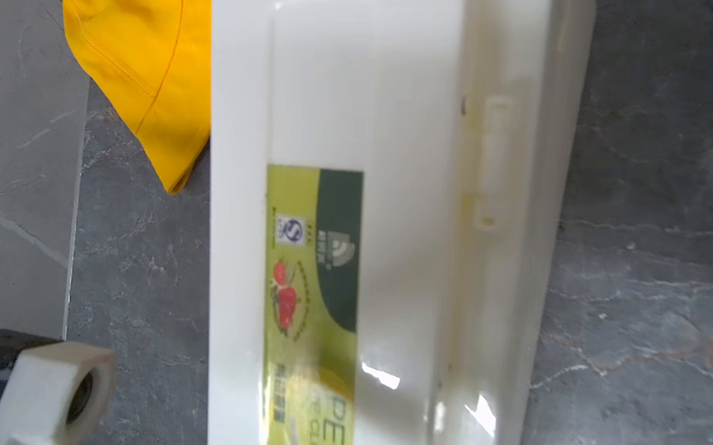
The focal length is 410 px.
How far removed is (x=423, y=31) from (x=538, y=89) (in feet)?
0.089

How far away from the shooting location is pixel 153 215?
328 mm

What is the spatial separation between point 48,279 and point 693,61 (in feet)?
1.682

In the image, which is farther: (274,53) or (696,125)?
(696,125)

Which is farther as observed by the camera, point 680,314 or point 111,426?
point 111,426

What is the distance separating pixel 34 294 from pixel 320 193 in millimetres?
458

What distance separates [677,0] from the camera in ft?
0.454

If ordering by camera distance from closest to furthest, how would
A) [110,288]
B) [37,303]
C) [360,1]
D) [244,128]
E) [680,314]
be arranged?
[360,1]
[244,128]
[680,314]
[110,288]
[37,303]

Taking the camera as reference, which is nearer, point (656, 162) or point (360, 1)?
point (360, 1)

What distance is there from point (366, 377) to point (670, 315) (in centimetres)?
11.9

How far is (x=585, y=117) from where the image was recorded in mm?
156

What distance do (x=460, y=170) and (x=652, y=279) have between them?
10.6 cm

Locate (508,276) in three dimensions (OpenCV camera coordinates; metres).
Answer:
(0.035, 0.011, 0.091)

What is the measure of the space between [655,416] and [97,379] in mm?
212

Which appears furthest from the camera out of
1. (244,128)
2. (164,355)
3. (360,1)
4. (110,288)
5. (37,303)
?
(37,303)

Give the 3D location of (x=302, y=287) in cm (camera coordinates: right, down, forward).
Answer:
(-1.3, 1.6, 11.0)

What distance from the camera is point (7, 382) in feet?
0.479

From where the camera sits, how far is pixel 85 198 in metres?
0.387

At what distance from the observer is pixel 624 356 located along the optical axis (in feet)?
0.488

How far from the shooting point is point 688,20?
137 millimetres

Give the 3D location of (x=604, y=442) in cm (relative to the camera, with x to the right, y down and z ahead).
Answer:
(9.9, 8.1, 15.3)

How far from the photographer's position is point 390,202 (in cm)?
9.5

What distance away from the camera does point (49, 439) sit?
0.480 ft
